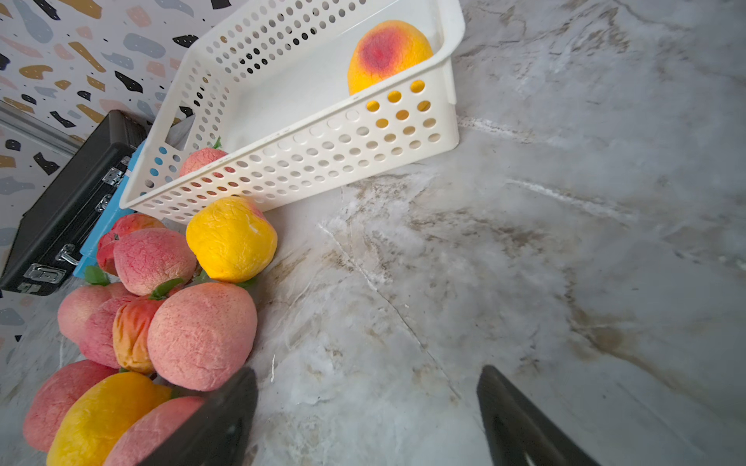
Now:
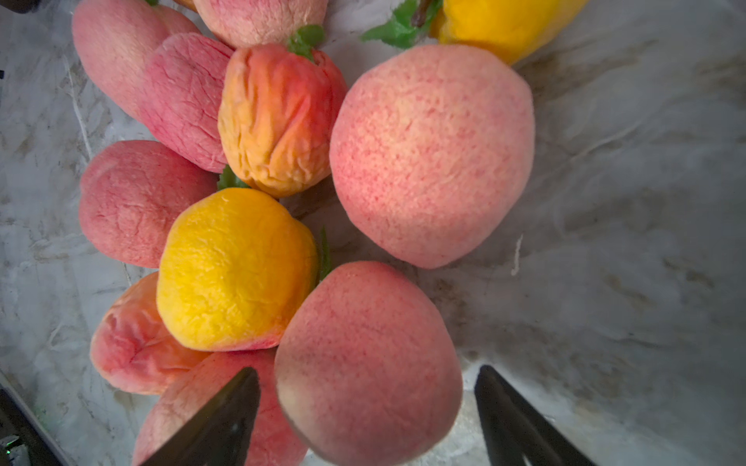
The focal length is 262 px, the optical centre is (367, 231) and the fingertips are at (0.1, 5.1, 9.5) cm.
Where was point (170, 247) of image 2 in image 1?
[64, 419]
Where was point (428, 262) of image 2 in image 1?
[208, 387]
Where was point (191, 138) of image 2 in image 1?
[103, 352]
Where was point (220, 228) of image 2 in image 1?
[92, 398]
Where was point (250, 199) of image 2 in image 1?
[120, 378]
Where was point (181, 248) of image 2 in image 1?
[68, 416]
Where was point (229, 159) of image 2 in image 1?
[117, 358]
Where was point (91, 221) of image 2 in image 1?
[30, 421]
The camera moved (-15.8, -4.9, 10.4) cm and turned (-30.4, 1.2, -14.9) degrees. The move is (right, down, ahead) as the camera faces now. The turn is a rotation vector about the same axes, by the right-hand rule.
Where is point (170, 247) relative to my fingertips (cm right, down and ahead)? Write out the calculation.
In image 1: (64, 419)
Lens distortion: small, but non-square pixels can throw off triangulation
Depth by eye: about 10.4 cm
Right of the camera = (x - centre x) * depth / focal length = (170 - 367) * 10.4 / 262 = -7.8 cm
Down from the camera = (y - centre y) * depth / focal length = (247 - 231) * 10.4 / 262 = 0.6 cm
Offset = (right, down, depth) - fingertips = (-7.8, 0.6, 10.4) - (0.1, 5.1, 9.5) = (-7.9, -4.5, 0.9) cm
Would closing now pinch that exact spot? no
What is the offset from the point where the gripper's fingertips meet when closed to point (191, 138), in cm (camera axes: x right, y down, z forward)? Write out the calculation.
In image 1: (103, 352)
Lens distortion: small
Without the rotation = (103, 352) rotated by (30.4, -1.2, 14.9) degrees = (95, 137)
Disparity in x = 95 - 191 = -96 px
Pixels from centre = 95 - 367 = -272 px
Depth = (focal length * move right - pixels from centre * move ahead) / disparity = (262 * (-15.8) - (-272) * 10.4) / (-96) = (-4139.6 - (-2828.8)) / (-96) = -1310.8 / (-96) = 13.7 cm
Right of the camera: about -9.2 cm
Down from the camera: about -4.5 cm
Offset = (right, down, depth) - fingertips = (-9.2, -4.5, 13.7) - (0.1, 5.1, 9.5) = (-9.3, -9.6, 4.2) cm
Would closing now pinch that exact spot? no
